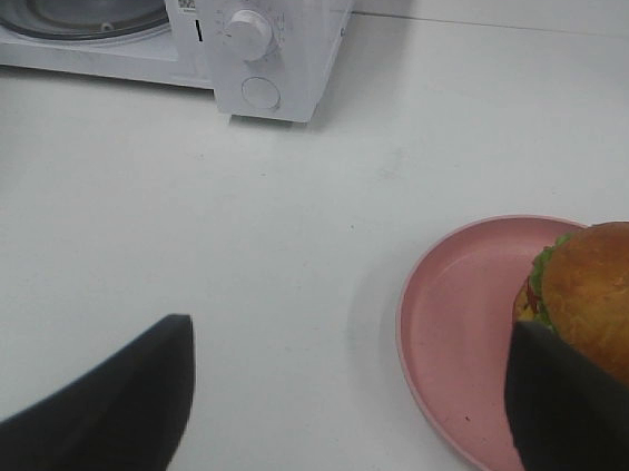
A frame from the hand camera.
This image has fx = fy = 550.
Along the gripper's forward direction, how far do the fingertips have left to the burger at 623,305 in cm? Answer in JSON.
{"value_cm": 16.9}
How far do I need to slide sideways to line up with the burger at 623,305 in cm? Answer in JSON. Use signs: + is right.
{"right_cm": 15.2}
